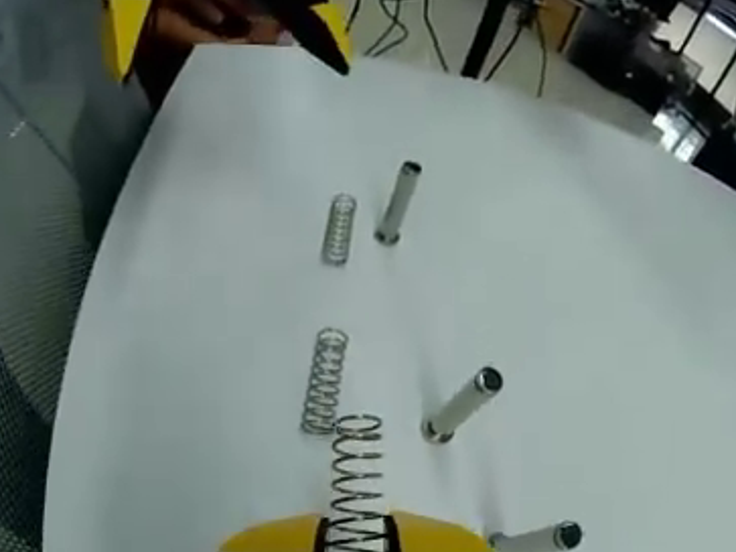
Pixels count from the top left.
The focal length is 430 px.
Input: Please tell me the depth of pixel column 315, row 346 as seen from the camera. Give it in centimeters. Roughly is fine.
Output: Depth: 22 cm.
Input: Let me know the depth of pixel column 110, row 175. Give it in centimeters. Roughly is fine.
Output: About 28 cm.
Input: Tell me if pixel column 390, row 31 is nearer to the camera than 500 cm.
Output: Yep.
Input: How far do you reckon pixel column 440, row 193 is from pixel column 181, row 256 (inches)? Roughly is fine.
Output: About 8 in, straight-line.
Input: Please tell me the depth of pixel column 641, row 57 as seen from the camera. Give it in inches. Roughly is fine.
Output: Somewhere near 139 in.
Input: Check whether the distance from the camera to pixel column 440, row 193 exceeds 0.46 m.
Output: Nope.
